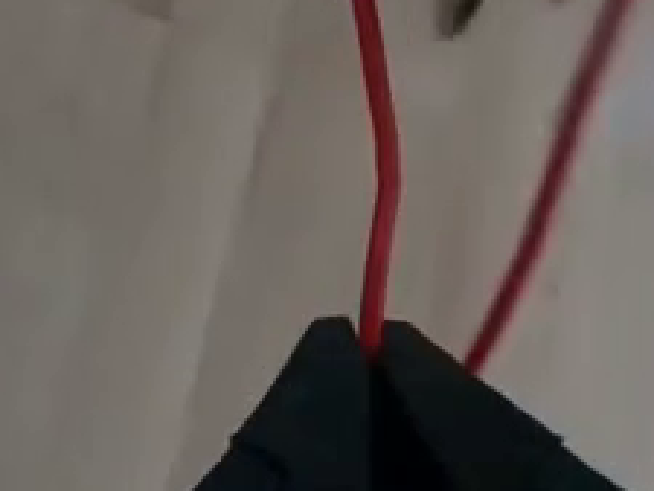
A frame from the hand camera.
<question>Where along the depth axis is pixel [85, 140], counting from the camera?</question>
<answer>32.3 centimetres</answer>
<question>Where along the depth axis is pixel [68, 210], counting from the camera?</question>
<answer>31.6 centimetres</answer>
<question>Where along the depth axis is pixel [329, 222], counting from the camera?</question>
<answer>36.3 centimetres</answer>
